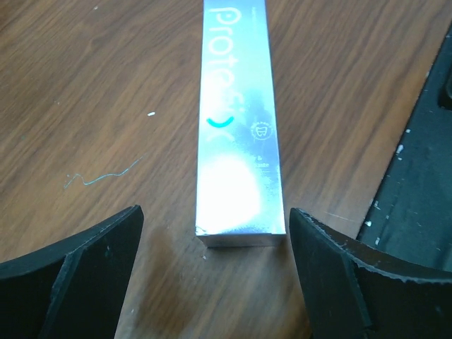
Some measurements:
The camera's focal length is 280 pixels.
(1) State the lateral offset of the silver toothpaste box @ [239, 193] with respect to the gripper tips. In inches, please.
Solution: 0.5 inches to the right
